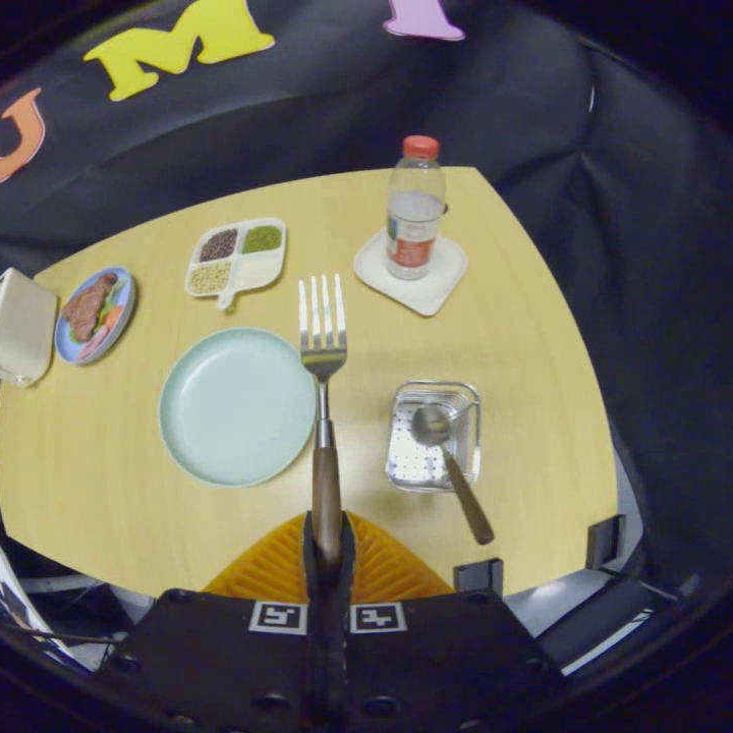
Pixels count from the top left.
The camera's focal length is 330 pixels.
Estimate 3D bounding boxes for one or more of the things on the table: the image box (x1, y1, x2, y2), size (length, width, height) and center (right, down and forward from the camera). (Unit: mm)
1. white divided dish: [184, 218, 287, 311], [176, 152, 16], [-196, -175, 447] mm

